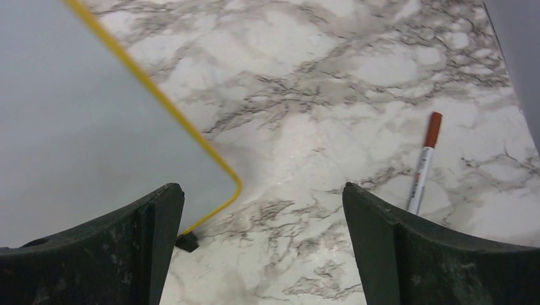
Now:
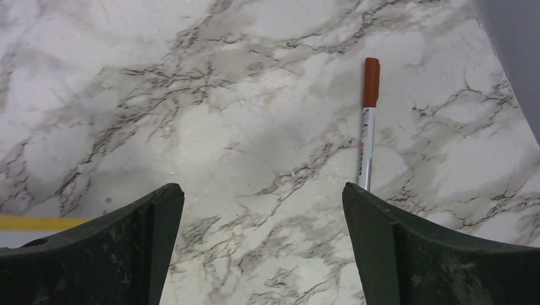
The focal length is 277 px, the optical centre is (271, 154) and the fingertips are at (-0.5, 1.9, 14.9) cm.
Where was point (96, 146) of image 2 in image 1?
[219, 122]
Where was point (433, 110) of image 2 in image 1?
[477, 163]
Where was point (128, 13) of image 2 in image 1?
[272, 41]
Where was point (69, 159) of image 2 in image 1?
[196, 127]
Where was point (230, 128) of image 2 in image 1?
[321, 136]
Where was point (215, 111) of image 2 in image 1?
[313, 121]
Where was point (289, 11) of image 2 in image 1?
[383, 68]
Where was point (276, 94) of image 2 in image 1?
[360, 121]
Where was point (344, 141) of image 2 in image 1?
[404, 169]
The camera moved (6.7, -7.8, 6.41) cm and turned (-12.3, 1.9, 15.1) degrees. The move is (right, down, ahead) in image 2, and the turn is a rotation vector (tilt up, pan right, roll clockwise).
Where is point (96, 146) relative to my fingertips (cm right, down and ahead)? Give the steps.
In image 1: (219, 122)
Lens distortion: small
Without the rotation = (219, 122) rotated by (12.3, -1.9, -15.1) degrees = (192, 77)
Disparity in x = 192 − 96 = 96 px
Pixels from centre = 192 − 271 = -79 px
Depth = (focal length × move right − pixels from centre × move ahead) ÷ disparity = (277 × 6.7 − (-79) × 6.41) ÷ 96 = (1855.9 − (-506.39)) ÷ 96 = 2362.29 ÷ 96 = 24.6 cm
Right of the camera ≈ -15.7 cm
Down from the camera ≈ -0.7 cm
From the fingertips = (right, down, depth) − fingertips = (-15.7, -0.7, 24.6) − (-0.5, 1.9, 14.9) = (-15.2, -2.6, 9.7) cm
Would the fingertips close on that exact spot? no
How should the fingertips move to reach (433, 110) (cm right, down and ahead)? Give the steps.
In image 1: (477, 163)
Lens distortion: small
Without the rotation = (477, 163) rotated by (12.3, -1.9, -15.1) degrees = (458, 50)
Disparity in y = 50 − 110 = -60 px
Pixels from centre = 50 − 154 = -104 px
Depth = (focal length × move down − pixels from centre × move ahead) ÷ disparity = (277 × (-7.8) − (-104) × 6.41) ÷ (-60) = (-2160.6 − (-666.64)) ÷ (-60) = -1493.96 ÷ (-60) = 24.9 cm
Right of the camera = (x − centre x) × depth ÷ focal length = (433 − 271) × 24.9 ÷ 277 = 14.6 cm
Down from the camera = (y − centre y) × depth ÷ focal length = (110 − 154) × 24.9 ÷ 277 = -4.0 cm
From the fingertips = (right, down, depth) − fingertips = (14.6, -4.0, 24.9) − (-0.5, 1.9, 14.9) = (15.1, -5.9, 10.0) cm
Would the fingertips close on that exact spot? no
